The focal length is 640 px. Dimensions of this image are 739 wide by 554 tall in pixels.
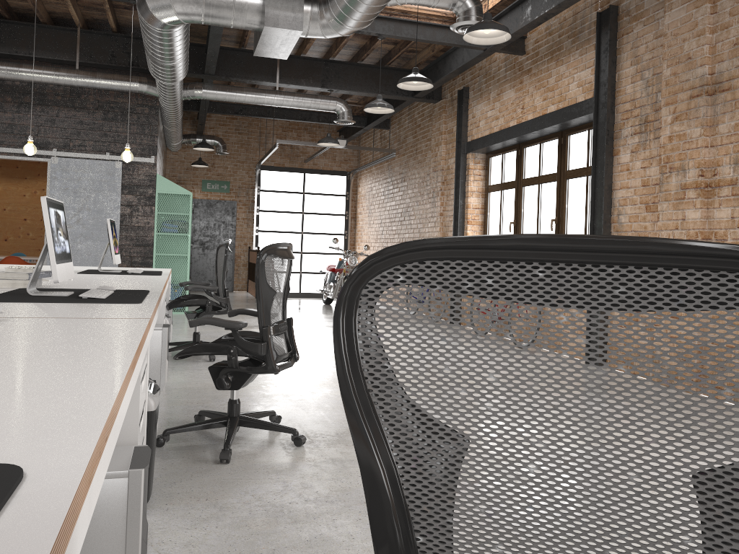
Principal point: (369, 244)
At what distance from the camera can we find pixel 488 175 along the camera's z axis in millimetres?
9418

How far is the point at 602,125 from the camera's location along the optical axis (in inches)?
251

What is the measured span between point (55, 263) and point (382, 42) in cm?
760

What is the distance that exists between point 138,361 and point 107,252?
8148 mm

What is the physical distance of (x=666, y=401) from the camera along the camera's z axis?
695mm

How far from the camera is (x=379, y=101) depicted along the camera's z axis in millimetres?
7363

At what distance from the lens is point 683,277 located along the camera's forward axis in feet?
2.33

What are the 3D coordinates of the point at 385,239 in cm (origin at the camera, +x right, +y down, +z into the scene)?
(33, -11, 1318)

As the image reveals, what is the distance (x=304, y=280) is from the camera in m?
15.3

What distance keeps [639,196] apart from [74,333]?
207 inches

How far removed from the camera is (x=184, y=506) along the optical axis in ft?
8.46

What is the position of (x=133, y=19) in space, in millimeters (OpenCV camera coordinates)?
(-3373, -3210, 9122)

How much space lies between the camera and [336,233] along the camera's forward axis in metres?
15.5

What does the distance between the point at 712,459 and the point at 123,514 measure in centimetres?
308

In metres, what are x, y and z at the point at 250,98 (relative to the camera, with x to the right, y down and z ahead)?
(-1.73, -2.13, 9.31)

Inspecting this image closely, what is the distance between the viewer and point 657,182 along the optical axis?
568 cm

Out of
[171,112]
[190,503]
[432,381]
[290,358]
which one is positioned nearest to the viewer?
[432,381]

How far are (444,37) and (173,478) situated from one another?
624 cm

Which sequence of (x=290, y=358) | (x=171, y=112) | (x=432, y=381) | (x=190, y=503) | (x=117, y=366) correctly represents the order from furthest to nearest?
1. (x=171, y=112)
2. (x=290, y=358)
3. (x=190, y=503)
4. (x=117, y=366)
5. (x=432, y=381)

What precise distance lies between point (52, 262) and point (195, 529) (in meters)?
1.45

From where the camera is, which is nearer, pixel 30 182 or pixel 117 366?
pixel 117 366

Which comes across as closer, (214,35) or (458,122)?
(214,35)

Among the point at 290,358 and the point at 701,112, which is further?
the point at 701,112
